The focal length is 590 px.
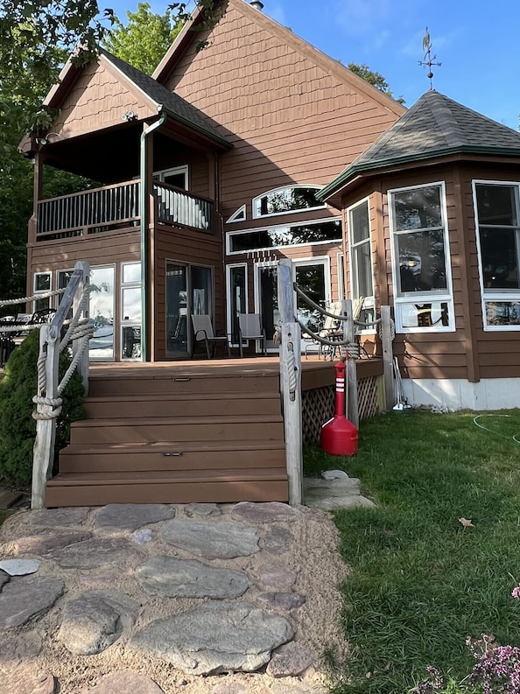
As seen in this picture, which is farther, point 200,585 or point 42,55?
point 42,55

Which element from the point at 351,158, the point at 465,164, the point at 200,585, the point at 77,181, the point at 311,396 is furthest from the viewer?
the point at 77,181

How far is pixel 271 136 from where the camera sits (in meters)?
12.6

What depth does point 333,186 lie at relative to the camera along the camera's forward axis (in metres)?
9.86

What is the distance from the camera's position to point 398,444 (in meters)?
6.56

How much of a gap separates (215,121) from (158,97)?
168 centimetres

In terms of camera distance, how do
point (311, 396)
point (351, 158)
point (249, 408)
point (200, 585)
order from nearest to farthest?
point (200, 585) < point (249, 408) < point (311, 396) < point (351, 158)

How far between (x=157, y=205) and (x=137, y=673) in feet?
32.9

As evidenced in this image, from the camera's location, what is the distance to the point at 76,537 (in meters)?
4.08

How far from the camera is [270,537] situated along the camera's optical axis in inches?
161

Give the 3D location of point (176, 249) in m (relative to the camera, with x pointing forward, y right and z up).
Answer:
(12.01, -1.74, 2.09)

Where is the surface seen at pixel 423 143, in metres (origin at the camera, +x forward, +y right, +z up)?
(8.50, 2.41, 3.06)

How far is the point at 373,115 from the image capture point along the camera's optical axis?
11593mm

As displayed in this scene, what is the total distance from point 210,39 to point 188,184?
359 cm

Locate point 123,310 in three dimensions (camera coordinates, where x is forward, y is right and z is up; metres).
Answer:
(11.99, -2.80, 0.83)

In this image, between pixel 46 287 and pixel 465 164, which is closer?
pixel 465 164

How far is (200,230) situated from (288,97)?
11.6 feet

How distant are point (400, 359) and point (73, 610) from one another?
6.60 metres

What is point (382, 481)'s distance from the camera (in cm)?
523

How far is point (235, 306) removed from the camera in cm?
1318

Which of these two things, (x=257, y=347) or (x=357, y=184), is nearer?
(x=357, y=184)

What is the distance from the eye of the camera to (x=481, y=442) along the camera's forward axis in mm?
6696

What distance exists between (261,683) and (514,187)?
8.00 meters
